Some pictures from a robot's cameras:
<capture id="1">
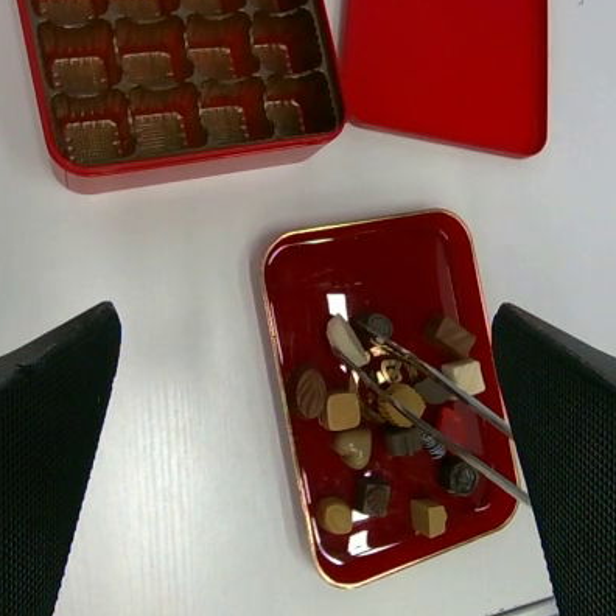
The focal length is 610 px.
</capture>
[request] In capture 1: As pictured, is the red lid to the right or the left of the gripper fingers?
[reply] right
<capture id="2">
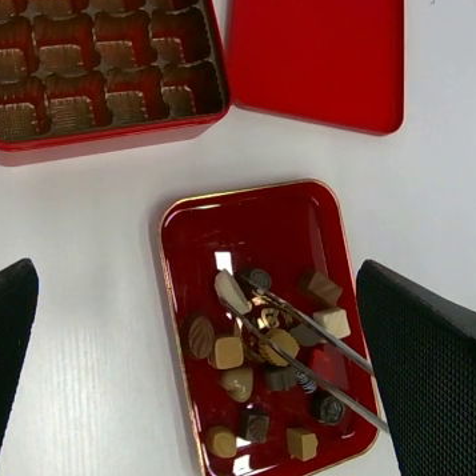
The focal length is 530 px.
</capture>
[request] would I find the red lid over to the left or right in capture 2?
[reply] right
